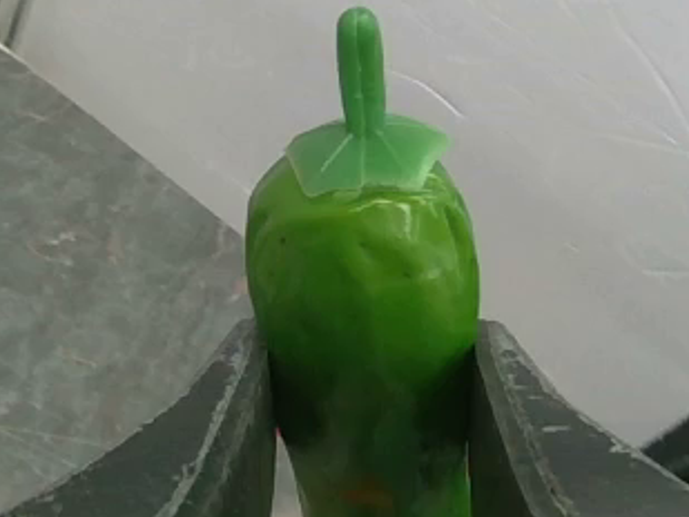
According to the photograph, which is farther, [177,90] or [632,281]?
[177,90]

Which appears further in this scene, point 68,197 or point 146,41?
point 146,41

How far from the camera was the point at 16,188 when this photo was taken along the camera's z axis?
65.3 centimetres

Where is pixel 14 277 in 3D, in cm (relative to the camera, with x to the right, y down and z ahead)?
(-19.8, 1.1, 59.1)

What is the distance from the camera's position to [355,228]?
11.6 cm

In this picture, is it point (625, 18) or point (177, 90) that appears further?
point (177, 90)

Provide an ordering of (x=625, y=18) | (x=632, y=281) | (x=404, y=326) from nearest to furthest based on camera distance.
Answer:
(x=404, y=326), (x=625, y=18), (x=632, y=281)

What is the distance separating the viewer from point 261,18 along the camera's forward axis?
0.717m

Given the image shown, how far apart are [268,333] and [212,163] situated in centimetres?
66.0

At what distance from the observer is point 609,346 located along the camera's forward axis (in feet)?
2.176

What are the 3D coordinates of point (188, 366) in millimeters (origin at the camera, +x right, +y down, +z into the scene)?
(-95, 66, 598)

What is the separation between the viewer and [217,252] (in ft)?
2.307

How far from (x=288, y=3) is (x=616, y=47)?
242 millimetres

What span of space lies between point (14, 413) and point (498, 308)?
339 mm

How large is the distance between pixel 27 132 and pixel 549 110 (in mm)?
376

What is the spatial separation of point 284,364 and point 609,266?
552 millimetres

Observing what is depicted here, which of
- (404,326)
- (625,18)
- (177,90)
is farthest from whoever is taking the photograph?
(177,90)

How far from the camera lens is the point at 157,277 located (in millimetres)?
651

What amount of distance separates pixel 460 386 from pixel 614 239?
1.763 ft

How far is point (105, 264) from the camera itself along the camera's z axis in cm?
63.5

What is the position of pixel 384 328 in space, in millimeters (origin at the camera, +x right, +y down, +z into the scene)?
(5, 9, 120)

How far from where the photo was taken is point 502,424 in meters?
0.102

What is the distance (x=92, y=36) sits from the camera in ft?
2.617
